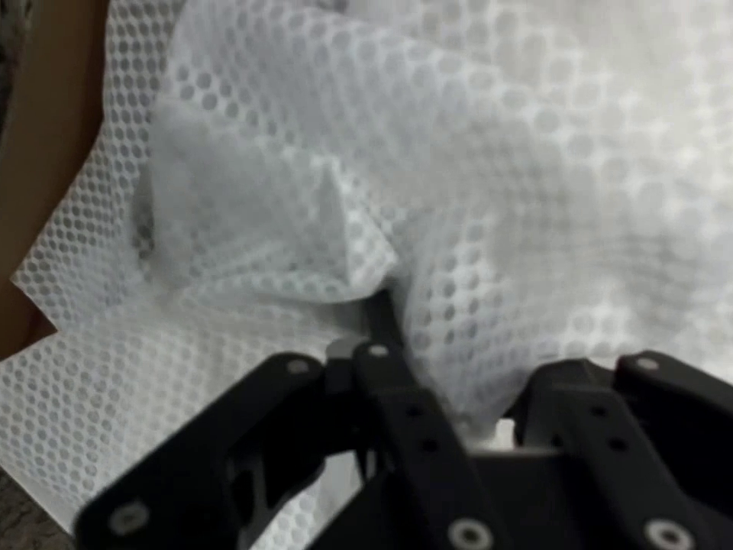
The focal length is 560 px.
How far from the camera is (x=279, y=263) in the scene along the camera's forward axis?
0.507 ft

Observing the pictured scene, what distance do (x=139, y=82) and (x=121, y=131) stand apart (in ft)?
0.068

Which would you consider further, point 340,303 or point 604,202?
point 340,303

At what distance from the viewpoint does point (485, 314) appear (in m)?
0.132

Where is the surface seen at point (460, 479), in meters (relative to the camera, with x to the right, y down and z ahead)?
(0.013, 0.029, 0.081)

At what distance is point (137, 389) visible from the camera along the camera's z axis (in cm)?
18.9

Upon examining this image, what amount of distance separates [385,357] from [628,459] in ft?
0.174

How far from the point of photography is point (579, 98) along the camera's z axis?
0.395 ft

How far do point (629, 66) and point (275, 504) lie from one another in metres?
0.120

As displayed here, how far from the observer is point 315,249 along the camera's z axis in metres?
0.147

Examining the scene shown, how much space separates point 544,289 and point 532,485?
5.1 cm

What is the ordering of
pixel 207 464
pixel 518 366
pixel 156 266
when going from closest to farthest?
1. pixel 207 464
2. pixel 518 366
3. pixel 156 266

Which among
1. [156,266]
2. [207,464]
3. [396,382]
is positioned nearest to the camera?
[207,464]

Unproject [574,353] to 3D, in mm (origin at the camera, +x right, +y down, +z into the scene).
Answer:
(47, 18, 130)

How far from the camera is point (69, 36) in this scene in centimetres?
19.4

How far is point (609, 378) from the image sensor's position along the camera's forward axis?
0.414ft

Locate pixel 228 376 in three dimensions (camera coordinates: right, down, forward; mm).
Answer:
(-44, 32, 175)

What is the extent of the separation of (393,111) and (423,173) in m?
0.016

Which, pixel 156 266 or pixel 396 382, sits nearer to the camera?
pixel 396 382

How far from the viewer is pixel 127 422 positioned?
19.1 cm

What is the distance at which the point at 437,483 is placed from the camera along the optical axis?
8.0 cm
